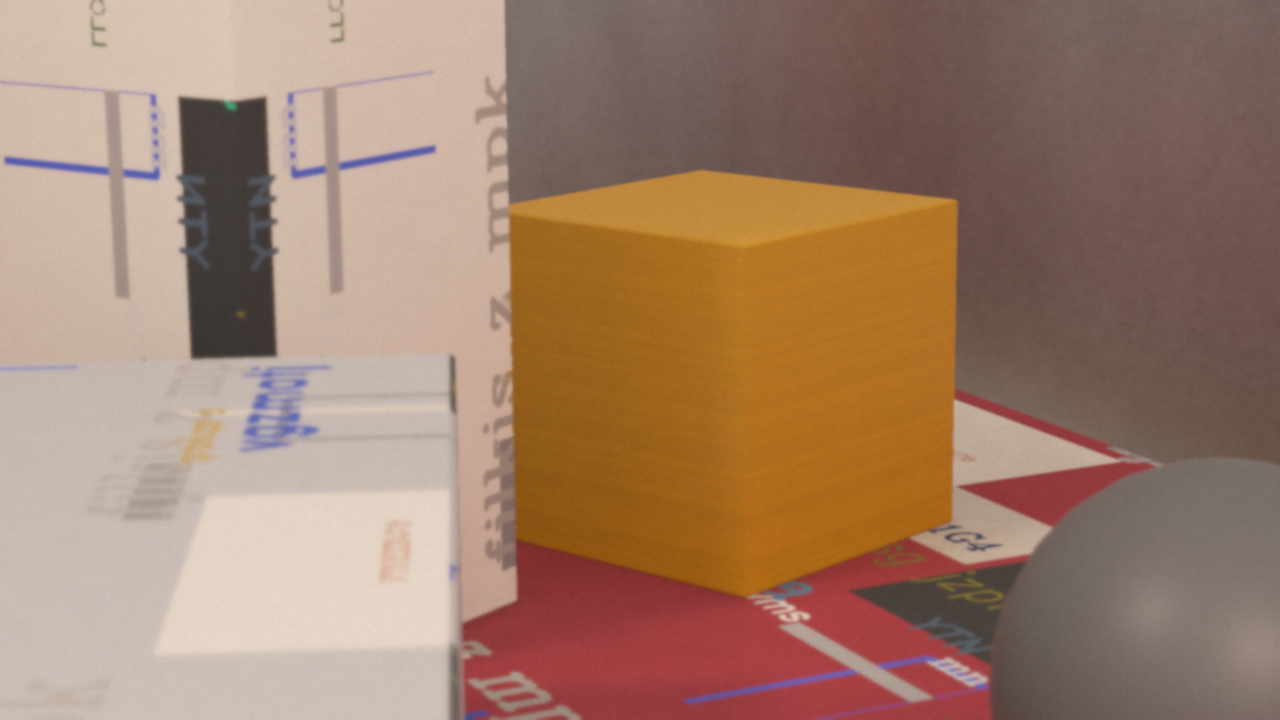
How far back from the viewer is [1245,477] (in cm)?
31.5

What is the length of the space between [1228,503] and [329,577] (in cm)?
11.0

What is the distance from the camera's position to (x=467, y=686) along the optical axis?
1.355ft

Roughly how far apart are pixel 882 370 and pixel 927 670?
0.08 m

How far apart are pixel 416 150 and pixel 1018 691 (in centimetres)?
15.0

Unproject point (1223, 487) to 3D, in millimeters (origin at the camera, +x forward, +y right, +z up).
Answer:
(312, 70, -15)

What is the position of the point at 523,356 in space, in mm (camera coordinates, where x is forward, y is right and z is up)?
(482, -21, 1)

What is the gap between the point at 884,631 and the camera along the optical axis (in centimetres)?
43.8

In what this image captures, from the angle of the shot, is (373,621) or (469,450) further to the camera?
(469,450)

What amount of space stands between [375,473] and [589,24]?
0.61m

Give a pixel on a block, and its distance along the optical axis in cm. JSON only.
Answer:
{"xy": [731, 375], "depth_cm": 44.9}

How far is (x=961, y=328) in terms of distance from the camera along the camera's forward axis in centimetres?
70.8

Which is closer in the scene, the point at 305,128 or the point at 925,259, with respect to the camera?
the point at 305,128

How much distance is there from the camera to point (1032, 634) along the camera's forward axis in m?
0.31

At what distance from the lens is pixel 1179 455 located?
62.7cm

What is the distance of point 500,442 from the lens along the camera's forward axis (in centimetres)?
44.5

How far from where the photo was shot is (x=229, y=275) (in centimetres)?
38.9

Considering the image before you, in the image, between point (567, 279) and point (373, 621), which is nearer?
point (373, 621)
